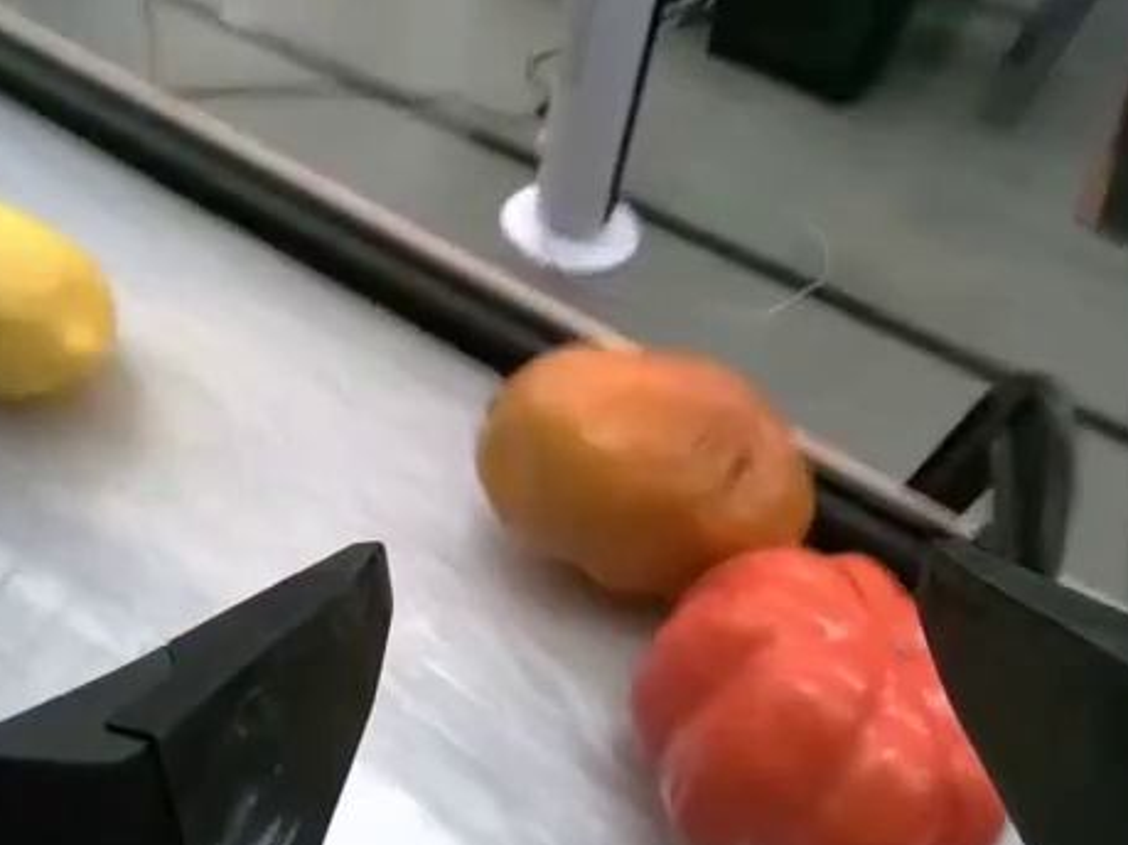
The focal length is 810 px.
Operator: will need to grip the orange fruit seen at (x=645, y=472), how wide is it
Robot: Approx. 90 millimeters.
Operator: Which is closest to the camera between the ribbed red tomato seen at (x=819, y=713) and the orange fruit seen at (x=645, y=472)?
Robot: The ribbed red tomato.
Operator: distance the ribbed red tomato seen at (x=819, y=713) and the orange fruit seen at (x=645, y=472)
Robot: Approx. 68 millimeters.
